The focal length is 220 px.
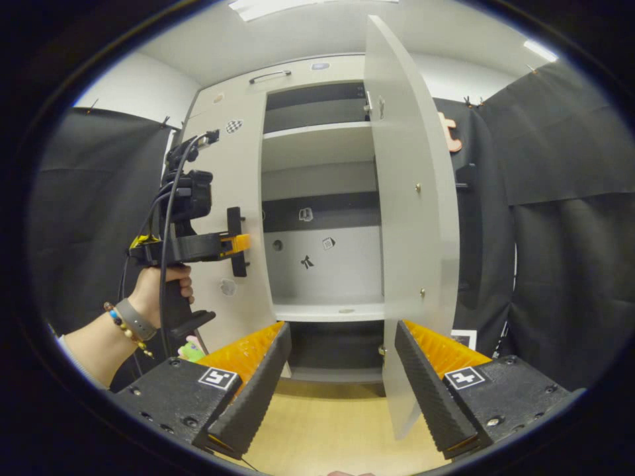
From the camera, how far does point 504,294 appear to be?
0.705m

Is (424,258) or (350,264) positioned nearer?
(424,258)

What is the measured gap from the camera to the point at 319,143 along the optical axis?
1.519ft

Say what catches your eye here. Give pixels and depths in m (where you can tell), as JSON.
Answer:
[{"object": "pale shelf", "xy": [329, 309], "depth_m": 0.500}, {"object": "wooden floor", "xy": [332, 423]}]

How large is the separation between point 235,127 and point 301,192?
331 millimetres

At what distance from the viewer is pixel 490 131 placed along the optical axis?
27.39 inches

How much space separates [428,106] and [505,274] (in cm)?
105.8

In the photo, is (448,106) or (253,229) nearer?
(253,229)

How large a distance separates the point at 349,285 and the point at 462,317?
0.648 meters

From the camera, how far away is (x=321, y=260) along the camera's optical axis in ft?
2.269

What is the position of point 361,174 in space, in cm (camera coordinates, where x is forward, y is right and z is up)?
(62.7, 13.4, 22.8)

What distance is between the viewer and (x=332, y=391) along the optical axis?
516mm

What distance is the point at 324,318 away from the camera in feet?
1.453

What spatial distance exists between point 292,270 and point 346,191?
0.348 m

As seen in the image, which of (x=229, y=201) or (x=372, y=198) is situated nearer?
(x=229, y=201)

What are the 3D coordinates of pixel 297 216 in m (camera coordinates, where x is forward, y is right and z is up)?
(0.696, -0.065, 0.080)

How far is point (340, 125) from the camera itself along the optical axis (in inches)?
15.18

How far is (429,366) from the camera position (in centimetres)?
7.5
